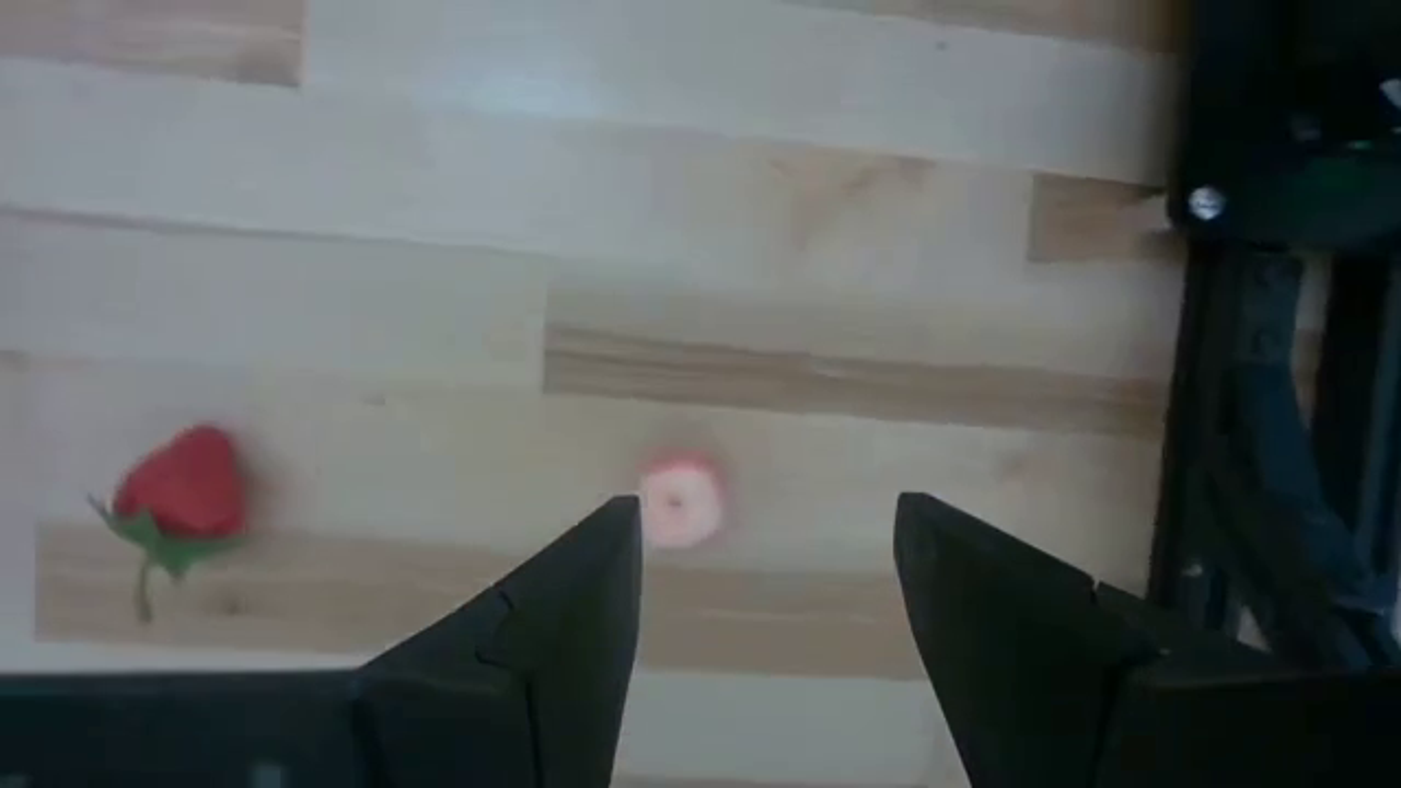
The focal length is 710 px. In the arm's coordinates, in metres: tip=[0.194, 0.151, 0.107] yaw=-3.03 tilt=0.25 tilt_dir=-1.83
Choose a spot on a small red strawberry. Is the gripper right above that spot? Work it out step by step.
Small red strawberry: at (178, 502)
Going straight down, the gripper lands at: (700, 406)
Gap right in the picture ~ -0.149 m
Gap up in the picture ~ -0.022 m
Picture right, in the arm's axes = (cos(yaw), sin(yaw)) = (cos(-3.03), sin(-3.03)) = (-0.994, -0.111)
Picture up, in the arm's axes = (-sin(yaw), cos(yaw)) = (0.111, -0.994)
Move = gap right * picture right + gap up * picture up = -0.149 * (-0.994, -0.111) + (-0.022) * (0.111, -0.994) = (0.146, 0.038) m
New position = tip + move = (0.194, 0.151) + (0.146, 0.038) = (0.340, 0.189) m
Distance to move = sqrt(0.146**2 + 0.038**2) = 0.151 m
Lined up (within 0.02 m)? 0.151 >= 0.02, so no
